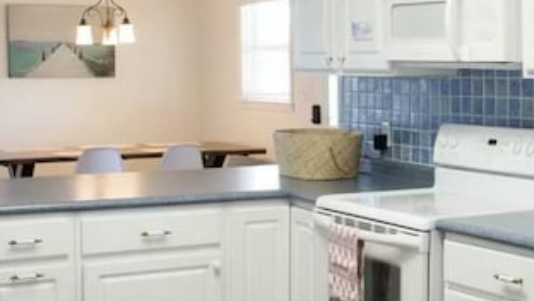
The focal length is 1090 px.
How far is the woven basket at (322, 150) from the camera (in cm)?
444.5
